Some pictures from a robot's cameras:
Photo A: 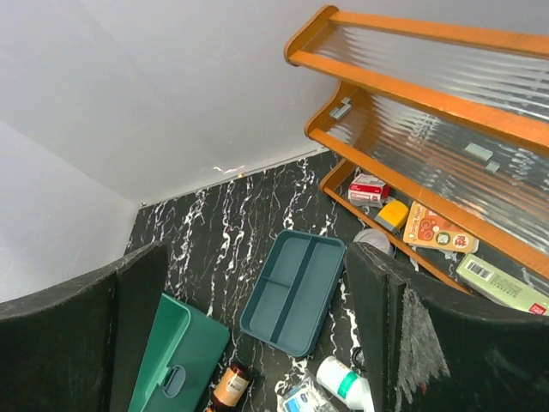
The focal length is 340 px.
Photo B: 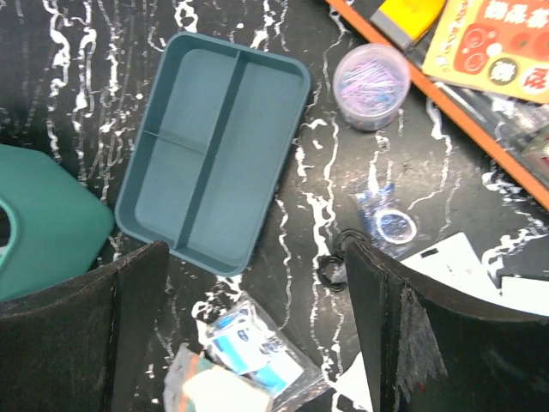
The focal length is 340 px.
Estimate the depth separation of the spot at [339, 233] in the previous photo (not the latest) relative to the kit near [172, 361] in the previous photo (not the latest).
approx. 9.6 cm
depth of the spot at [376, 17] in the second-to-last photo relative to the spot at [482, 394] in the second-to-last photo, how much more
approx. 38.0 cm
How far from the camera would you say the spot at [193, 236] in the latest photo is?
approx. 36.3 cm
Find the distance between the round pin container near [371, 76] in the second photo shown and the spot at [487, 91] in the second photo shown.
approx. 10.7 cm
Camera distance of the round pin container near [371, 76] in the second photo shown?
approx. 26.5 cm
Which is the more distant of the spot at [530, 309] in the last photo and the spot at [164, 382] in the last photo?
the spot at [164, 382] in the last photo
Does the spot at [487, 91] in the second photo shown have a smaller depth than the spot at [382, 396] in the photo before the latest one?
no
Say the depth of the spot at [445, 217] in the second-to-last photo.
approx. 40.0 cm
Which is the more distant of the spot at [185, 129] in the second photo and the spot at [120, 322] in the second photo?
the spot at [185, 129] in the second photo
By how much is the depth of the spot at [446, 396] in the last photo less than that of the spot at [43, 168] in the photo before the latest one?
81.8 cm
